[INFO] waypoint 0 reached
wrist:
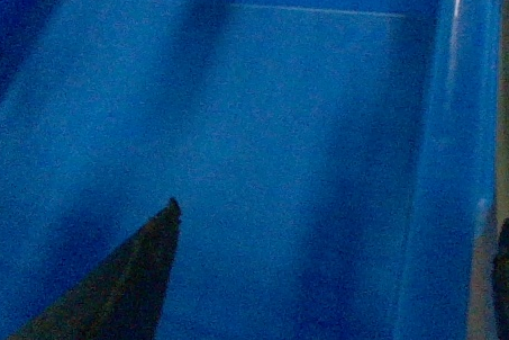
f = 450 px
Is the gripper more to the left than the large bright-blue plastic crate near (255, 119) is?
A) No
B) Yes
A
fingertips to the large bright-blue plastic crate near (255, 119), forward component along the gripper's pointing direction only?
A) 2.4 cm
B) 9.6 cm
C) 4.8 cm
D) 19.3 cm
D
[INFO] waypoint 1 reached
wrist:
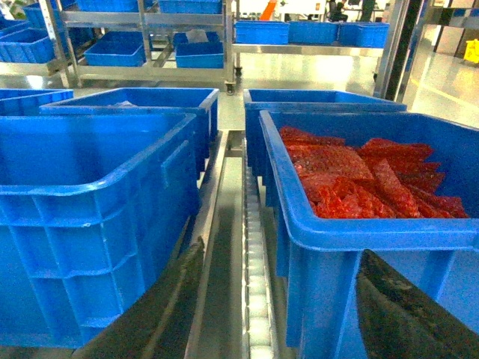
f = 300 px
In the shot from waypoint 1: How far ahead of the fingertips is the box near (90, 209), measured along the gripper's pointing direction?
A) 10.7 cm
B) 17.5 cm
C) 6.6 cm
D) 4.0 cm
A
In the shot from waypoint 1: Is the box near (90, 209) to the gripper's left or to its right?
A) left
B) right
A
